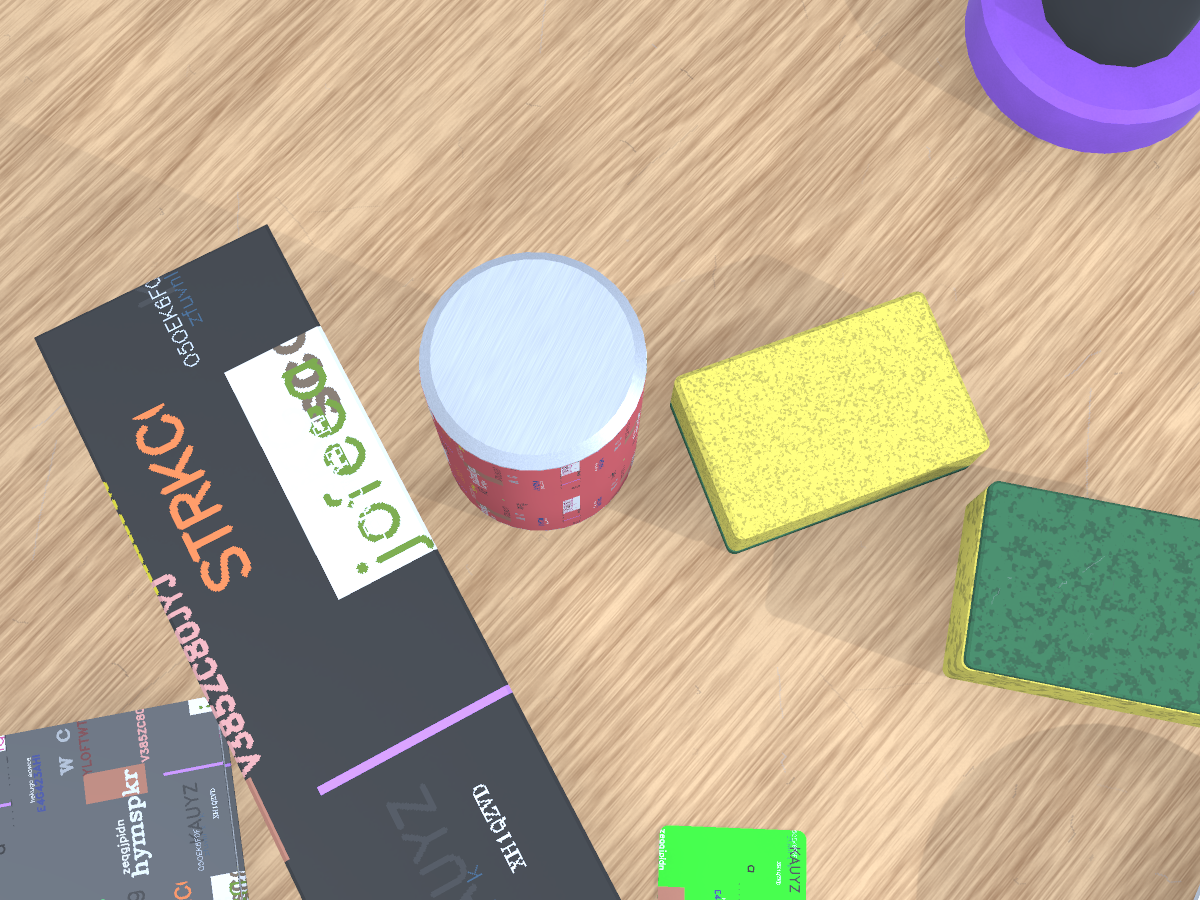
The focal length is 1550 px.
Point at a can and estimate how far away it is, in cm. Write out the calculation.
Location: (535, 387)
Edges: (435, 424), (646, 354)
Size in pixels = √((646 − 435)² + (424 − 354)²) = 222 px
Real size ≈ 7.2 cm
Depth = focal length × real size / size in pixels = 1550 × 7.2 / 222 = 50.3 cm
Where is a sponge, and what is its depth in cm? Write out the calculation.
Location: (826, 421)
Edges: (695, 469), (958, 372)
Size in pixels = √((958 − 695)² + (469 − 372)²) = 280 px
Real size ≈ 10.4 cm
Depth = focal length × real size / size in pixels = 1550 × 10.4 / 280 = 57.6 cm
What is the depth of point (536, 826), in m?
0.31
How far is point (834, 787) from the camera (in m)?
0.58
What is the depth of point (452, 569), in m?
0.59
